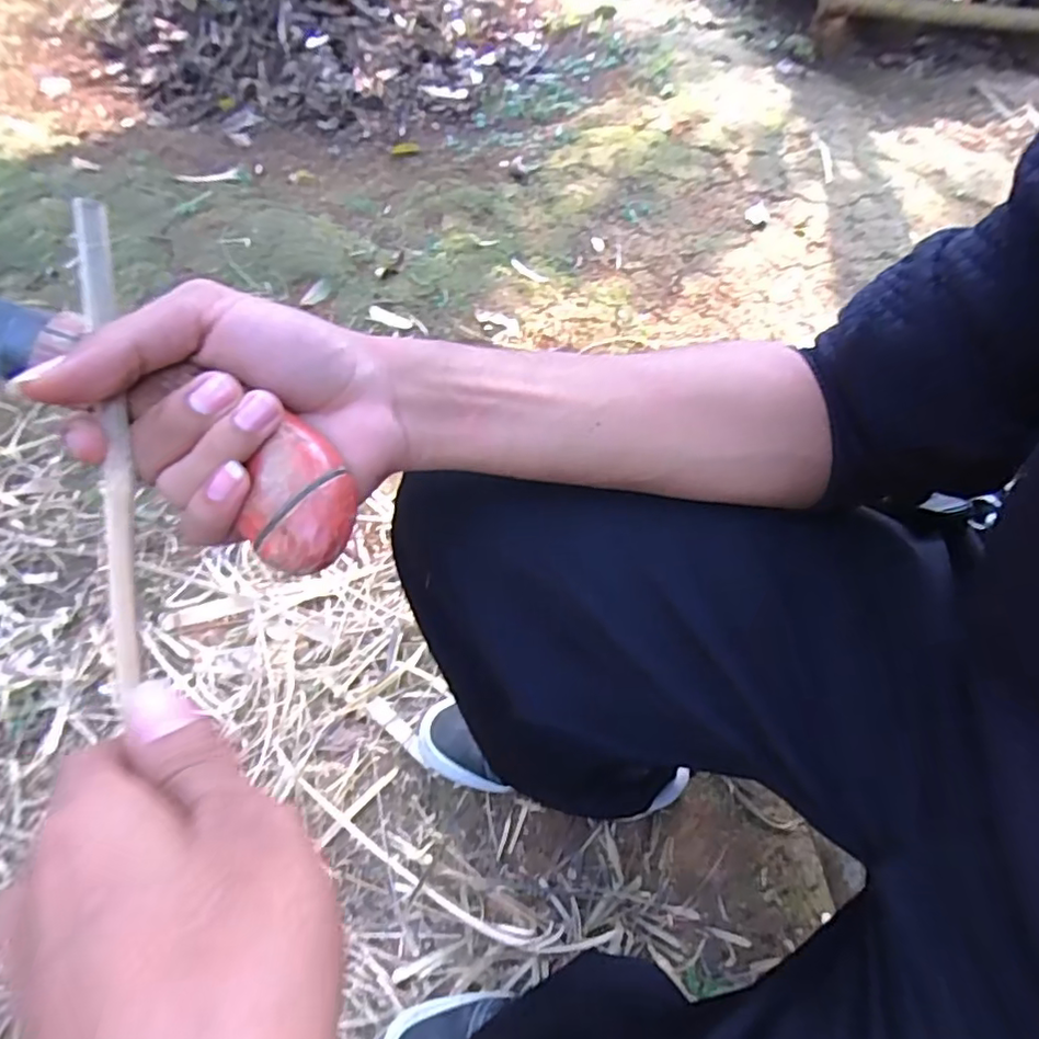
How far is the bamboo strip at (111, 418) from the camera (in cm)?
21.7
